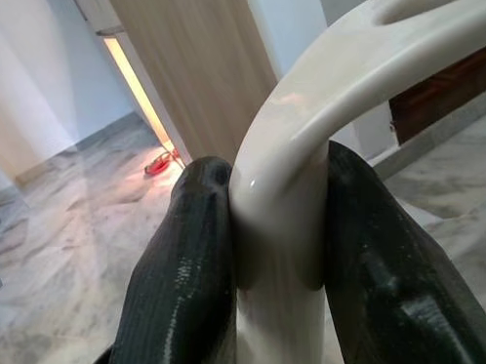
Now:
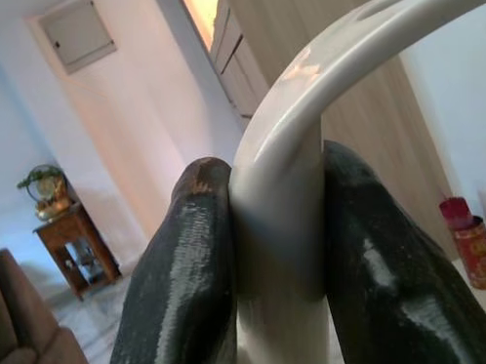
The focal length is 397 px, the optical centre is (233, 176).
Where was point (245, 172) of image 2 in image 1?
moved
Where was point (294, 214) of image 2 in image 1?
on the gripper
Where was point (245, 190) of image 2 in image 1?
moved
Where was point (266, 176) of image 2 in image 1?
moved
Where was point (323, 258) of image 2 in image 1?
on the gripper
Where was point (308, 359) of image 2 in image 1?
on the gripper
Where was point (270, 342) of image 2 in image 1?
moved
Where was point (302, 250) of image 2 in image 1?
on the gripper
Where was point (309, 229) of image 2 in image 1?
on the gripper
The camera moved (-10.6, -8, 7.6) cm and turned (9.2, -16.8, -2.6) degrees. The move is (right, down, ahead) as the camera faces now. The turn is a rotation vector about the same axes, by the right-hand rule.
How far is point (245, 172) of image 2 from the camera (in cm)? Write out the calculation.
Match in image 1: it moved, so can't triangulate
Depth: about 7.3 cm
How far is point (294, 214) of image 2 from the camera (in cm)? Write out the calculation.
Match in image 1: it moves with the camera, so can't triangulate
Depth: about 7.3 cm
